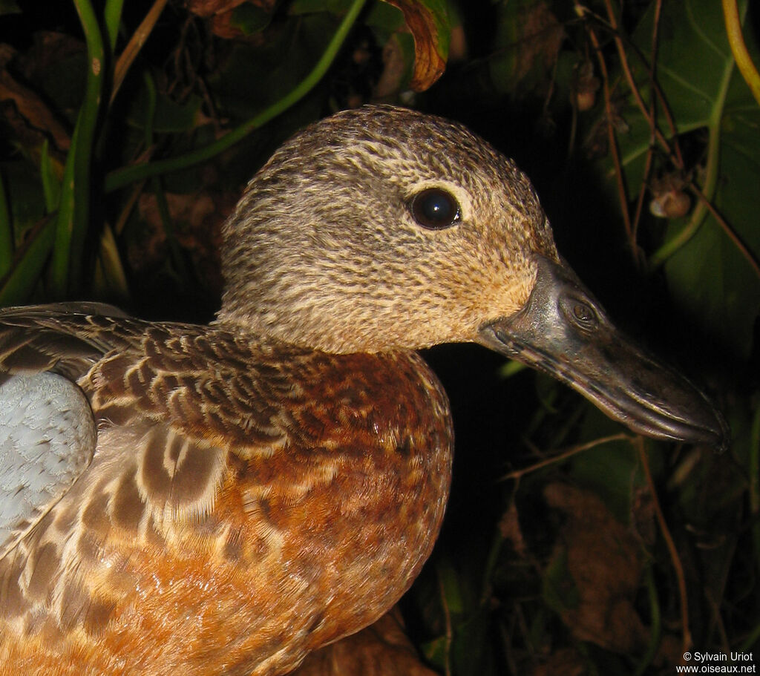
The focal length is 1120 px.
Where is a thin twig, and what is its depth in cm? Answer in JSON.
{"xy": [609, 130], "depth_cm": 22.8}
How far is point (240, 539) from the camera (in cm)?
13.6
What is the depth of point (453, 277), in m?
0.150
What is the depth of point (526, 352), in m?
0.153
